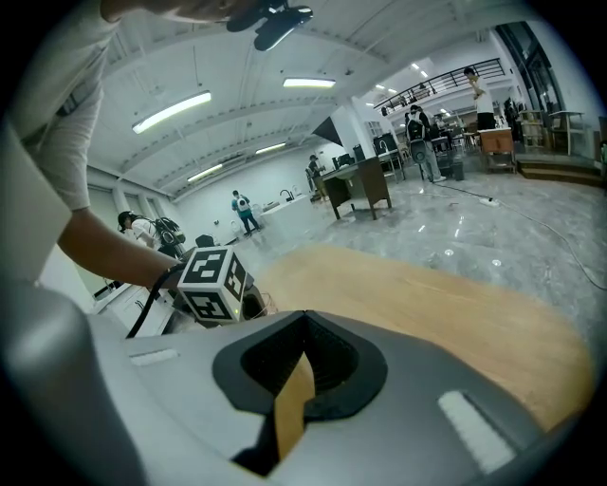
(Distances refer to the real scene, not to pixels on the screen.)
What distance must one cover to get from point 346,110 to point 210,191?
466.9 cm

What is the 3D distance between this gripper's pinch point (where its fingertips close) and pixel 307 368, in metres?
0.193

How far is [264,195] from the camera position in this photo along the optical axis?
452.7 centimetres

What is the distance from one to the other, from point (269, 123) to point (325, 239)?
3.727m

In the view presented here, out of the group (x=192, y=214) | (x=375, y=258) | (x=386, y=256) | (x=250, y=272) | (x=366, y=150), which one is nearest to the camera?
(x=375, y=258)

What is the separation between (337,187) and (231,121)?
8.242 feet

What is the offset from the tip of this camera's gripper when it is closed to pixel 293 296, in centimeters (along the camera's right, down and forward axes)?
(-2.8, 10.4, 29.0)

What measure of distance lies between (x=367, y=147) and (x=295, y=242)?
3272 millimetres

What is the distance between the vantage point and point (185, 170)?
3081 millimetres

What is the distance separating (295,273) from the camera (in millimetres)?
502

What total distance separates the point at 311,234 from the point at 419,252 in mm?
1528

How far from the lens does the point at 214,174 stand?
12.749 feet

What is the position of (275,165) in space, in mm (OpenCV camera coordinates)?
(-1013, -2568, 4447)

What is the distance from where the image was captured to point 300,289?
16.26 inches

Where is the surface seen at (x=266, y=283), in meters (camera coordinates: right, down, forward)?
(-0.147, 0.157, 0.523)

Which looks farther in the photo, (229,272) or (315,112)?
(315,112)

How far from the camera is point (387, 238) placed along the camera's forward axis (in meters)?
1.249

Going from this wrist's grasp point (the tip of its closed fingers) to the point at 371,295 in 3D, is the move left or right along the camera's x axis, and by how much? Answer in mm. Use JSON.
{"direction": "right", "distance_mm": 152}

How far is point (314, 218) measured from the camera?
99.67 inches

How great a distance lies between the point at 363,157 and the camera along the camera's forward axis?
12.163ft

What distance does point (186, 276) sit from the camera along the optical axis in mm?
144

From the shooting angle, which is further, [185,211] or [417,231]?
[185,211]

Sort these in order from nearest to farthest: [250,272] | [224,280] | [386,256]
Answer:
[224,280] < [386,256] < [250,272]

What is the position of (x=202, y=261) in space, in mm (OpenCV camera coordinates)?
(-133, 25, 161)

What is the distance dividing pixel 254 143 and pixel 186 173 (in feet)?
7.089

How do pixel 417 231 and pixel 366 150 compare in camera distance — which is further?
pixel 366 150

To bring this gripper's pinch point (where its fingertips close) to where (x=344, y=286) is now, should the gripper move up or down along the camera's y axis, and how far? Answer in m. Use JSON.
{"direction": "down", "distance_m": 0.061}
